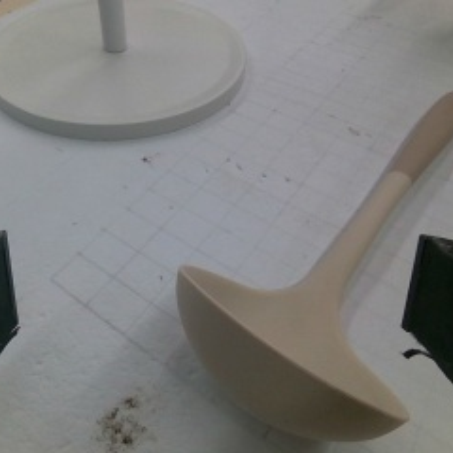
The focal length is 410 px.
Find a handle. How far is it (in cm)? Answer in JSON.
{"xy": [442, 121], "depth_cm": 27.1}
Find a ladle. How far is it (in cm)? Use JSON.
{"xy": [284, 355], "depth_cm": 9.7}
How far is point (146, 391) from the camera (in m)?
0.168
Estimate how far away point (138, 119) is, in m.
0.270
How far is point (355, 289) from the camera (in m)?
0.201
